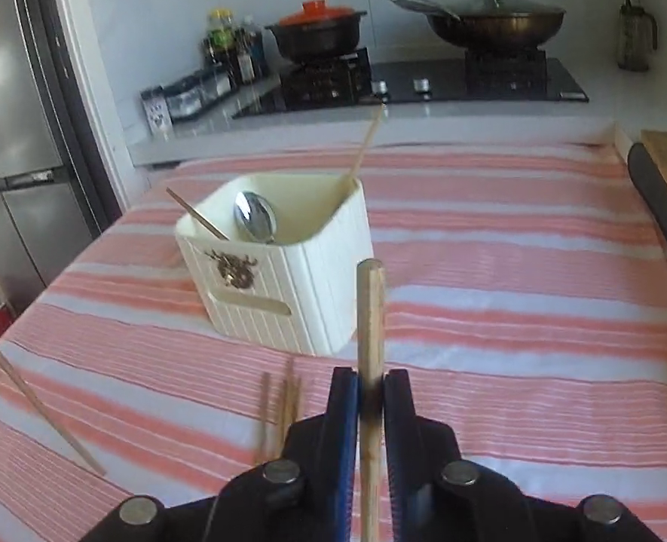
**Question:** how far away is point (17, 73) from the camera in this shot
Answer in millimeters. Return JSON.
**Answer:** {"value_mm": 891}

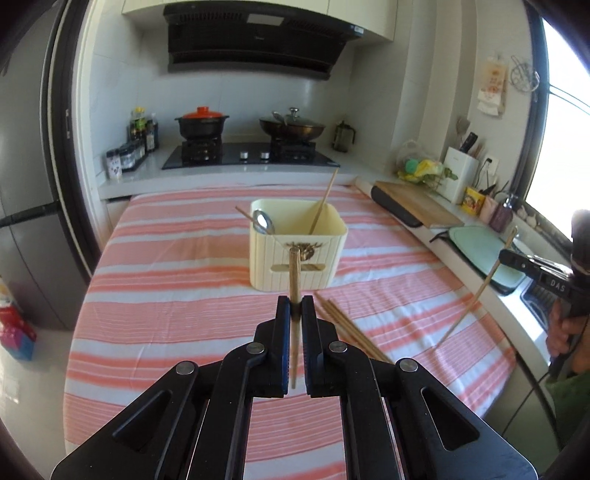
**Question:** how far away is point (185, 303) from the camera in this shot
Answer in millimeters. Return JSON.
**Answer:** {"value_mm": 357}

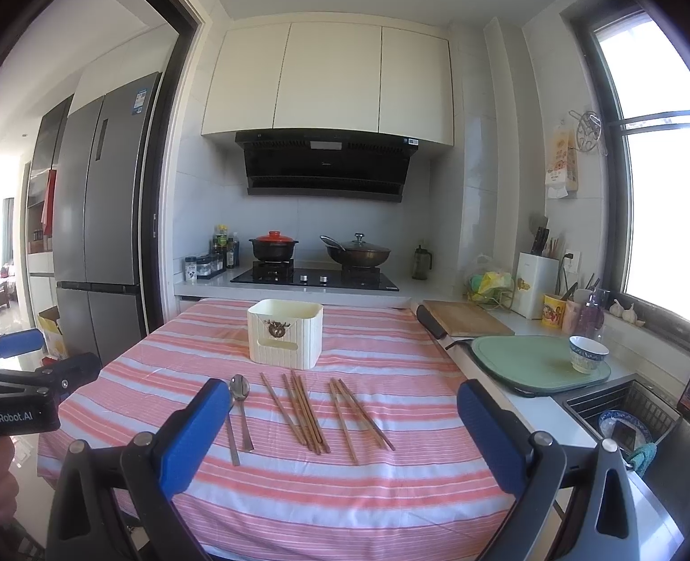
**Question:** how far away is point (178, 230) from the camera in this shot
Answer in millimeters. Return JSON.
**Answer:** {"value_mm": 1065}

